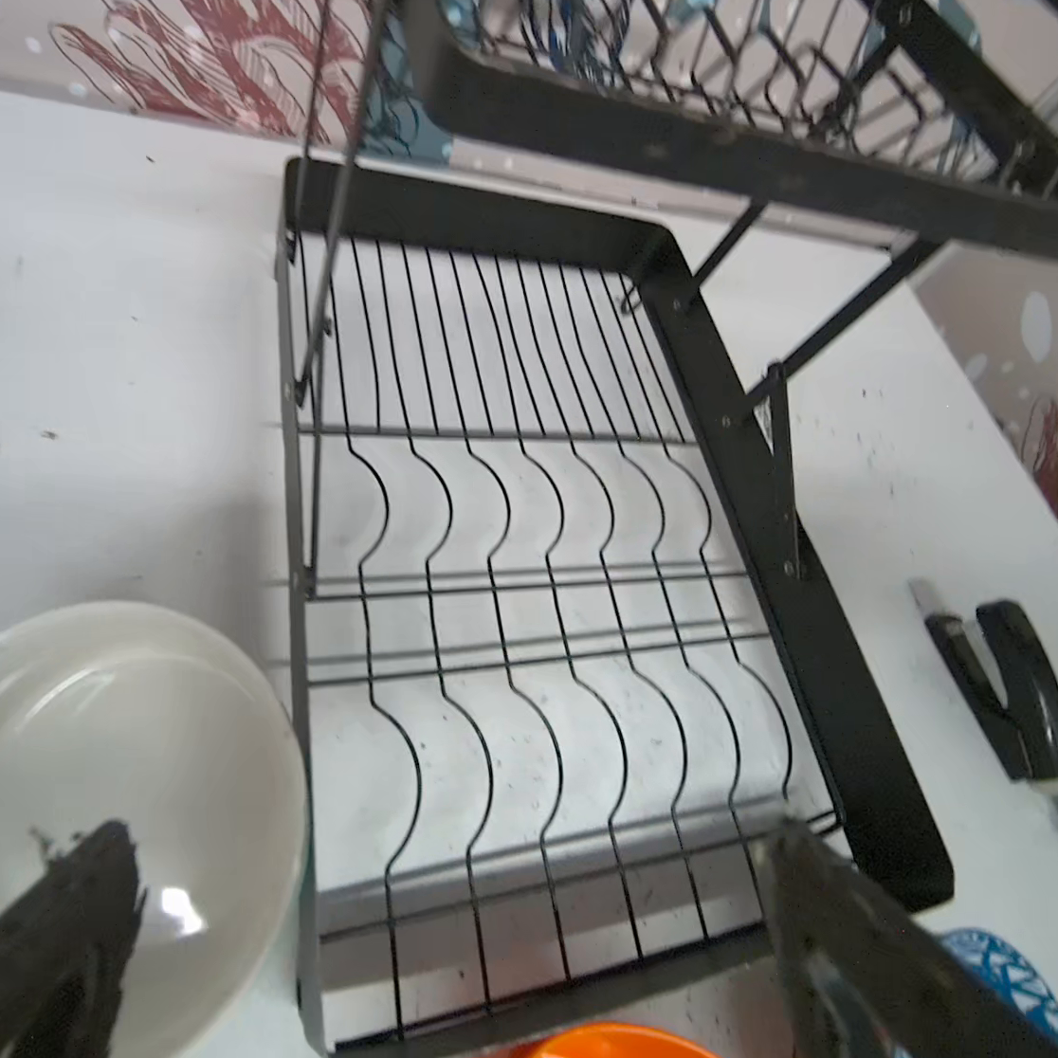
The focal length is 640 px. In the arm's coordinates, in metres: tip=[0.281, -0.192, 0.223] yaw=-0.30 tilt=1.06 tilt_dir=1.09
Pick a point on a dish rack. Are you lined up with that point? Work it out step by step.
Dish rack: at (585, 695)
Spot straight below the gripper: (283, 897)
Offset right in the image ≈ 0.147 m
Offset up in the image ≈ 0.086 m
Image right, in the arm's axes = (cos(yaw), sin(yaw)) = (cos(-0.30), sin(-0.30)) = (0.955, -0.296)
Image up, in the arm's axes = (-sin(yaw), cos(yaw)) = (0.296, 0.955)
Move = offset right * image right + offset up * image up = 0.147 * (0.955, -0.296) + 0.086 * (0.296, 0.955) = (0.166, 0.039) m
Target = tip + move = (0.281, -0.192) + (0.166, 0.039) = (0.447, -0.153) m
Length of the move = sqrt(0.166^2 + 0.039^2) = 0.171 m
Lined up (within 0.02 m)? 0.171 >= 0.02, so no
